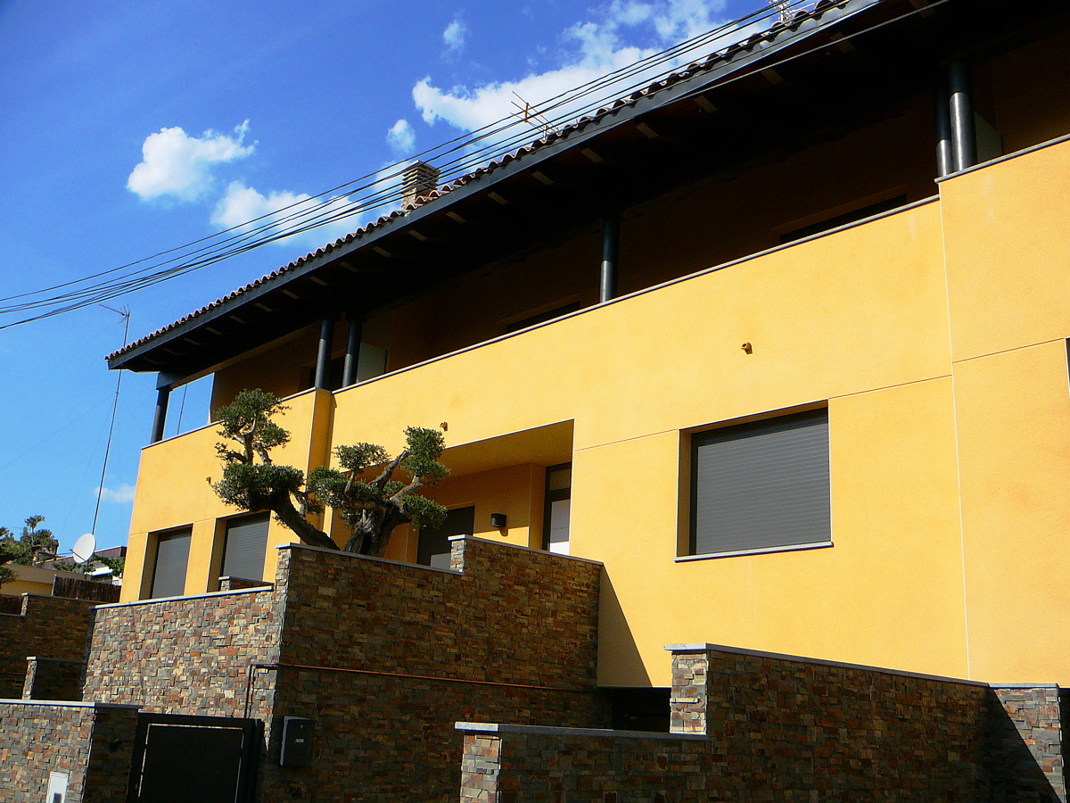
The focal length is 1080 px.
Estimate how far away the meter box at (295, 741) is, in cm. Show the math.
Opposite edges: (299, 717), (294, 766)
Actual span ≈ 40.6 cm
Span in pixels = sqrt((299 - 294)^2 + (766 - 717)^2) = 49 px
Depth = focal length * actual span / span in pixels = 1080 * 40.6 / 49 = 894.9 cm
